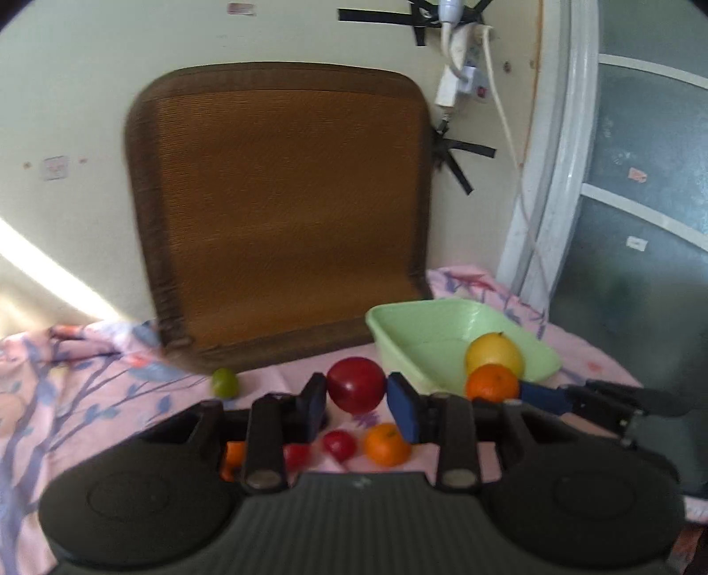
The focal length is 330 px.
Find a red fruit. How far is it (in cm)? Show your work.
Position in the image: (355, 380)
Edges: (356, 357), (356, 414)
Size in the image = 414 − 357 = 57 px
Actual size ≈ 2.6 cm
Depth = focal length × actual size / size in the image = 330 × 2.6 / 57 = 15.1 cm
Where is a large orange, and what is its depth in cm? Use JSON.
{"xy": [387, 448], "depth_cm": 22.6}
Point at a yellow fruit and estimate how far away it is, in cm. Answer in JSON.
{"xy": [490, 348], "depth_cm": 30.6}
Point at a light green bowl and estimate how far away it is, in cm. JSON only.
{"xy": [421, 340], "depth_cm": 40.7}
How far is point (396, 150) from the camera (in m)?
0.396
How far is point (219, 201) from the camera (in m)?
0.323
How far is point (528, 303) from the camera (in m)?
0.631
